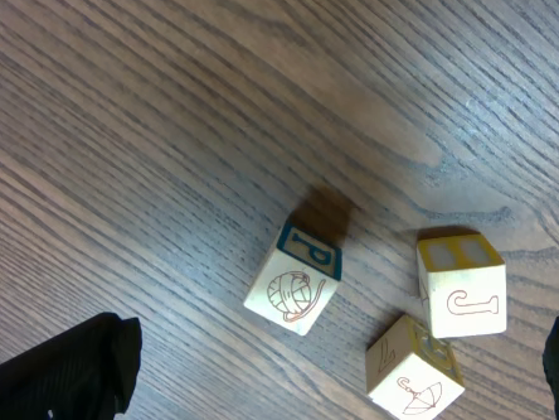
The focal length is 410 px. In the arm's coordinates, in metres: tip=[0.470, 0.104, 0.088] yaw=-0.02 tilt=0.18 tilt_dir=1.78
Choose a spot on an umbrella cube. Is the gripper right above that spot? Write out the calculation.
Umbrella cube: at (416, 387)
Spot straight below the gripper: (333, 211)
Error right in the picture ≈ 0.037 m
Error up in the picture ≈ -0.069 m
Picture right, in the arm's axes = (cos(yaw), sin(yaw)) = (cos(-0.02), sin(-0.02)) = (1.000, -0.020)
Picture up, in the arm's axes = (-sin(yaw), cos(yaw)) = (0.020, 1.000)
Move = error right × picture right + error up × picture up = 0.037 × (1.000, -0.020) + (-0.069) × (0.020, 1.000) = (0.036, -0.070) m
Target = tip + move = (0.470, 0.104) + (0.036, -0.070) = (0.506, 0.034) m
Length of the move = √(0.036² + (-0.070)²) = 0.079 m
Lined up (within 0.02 m)? 0.079 ≥ 0.02, so no
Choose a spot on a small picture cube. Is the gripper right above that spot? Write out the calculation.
Small picture cube: at (460, 262)
Spot straight below the gripper: (333, 211)
Error right in the picture ≈ 0.051 m
Error up in the picture ≈ -0.012 m
Picture right, in the arm's axes = (cos(yaw), sin(yaw)) = (cos(-0.02), sin(-0.02)) = (1.000, -0.020)
Picture up, in the arm's axes = (-sin(yaw), cos(yaw)) = (0.020, 1.000)
Move = error right × picture right + error up × picture up = 0.051 × (1.000, -0.020) + (-0.012) × (0.020, 1.000) = (0.051, -0.013) m
Target = tip + move = (0.470, 0.104) + (0.051, -0.013) = (0.521, 0.091) m
Length of the move = √(0.051² + (-0.013)²) = 0.053 m
Lined up (within 0.02 m)? 0.053 ≥ 0.02, so no
